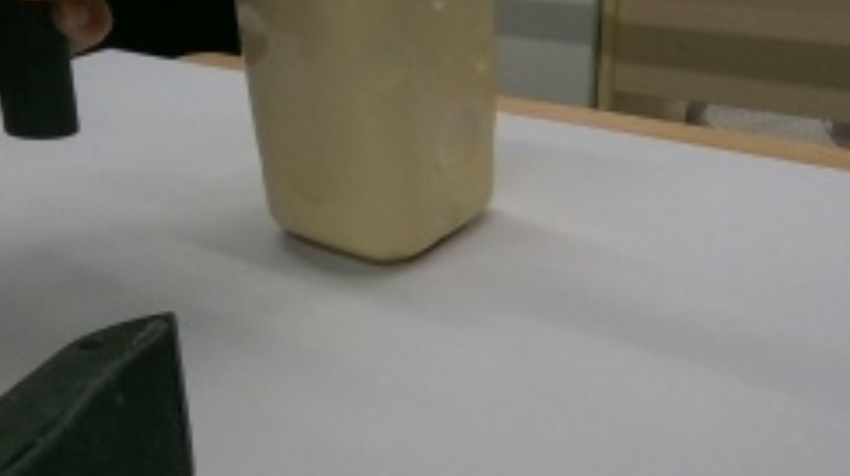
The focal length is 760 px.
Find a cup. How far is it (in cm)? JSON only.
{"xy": [365, 43], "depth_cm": 25.9}
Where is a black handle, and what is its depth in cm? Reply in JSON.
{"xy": [26, 43], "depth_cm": 24.7}
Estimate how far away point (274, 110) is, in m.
0.29
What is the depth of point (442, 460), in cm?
21.4
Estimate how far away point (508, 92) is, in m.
1.63
